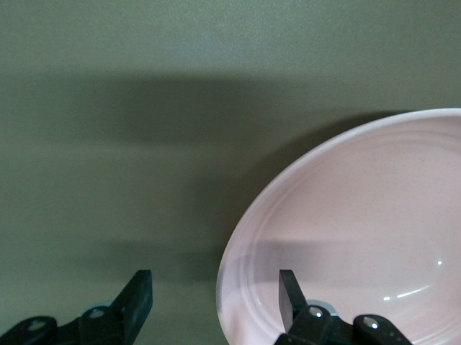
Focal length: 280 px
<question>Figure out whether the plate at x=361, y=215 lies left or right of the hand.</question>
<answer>right</answer>
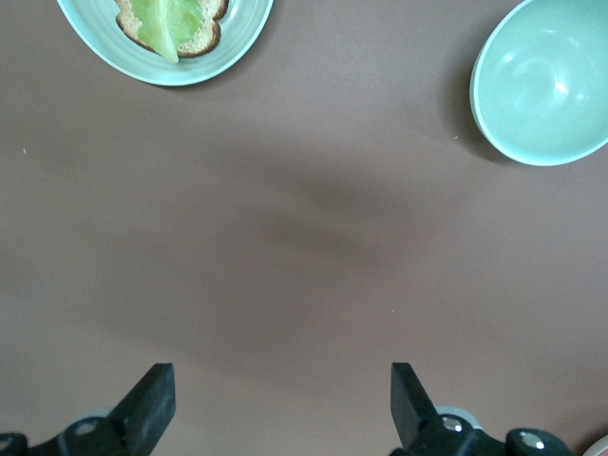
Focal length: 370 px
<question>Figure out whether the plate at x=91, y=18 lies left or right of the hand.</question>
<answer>left</answer>
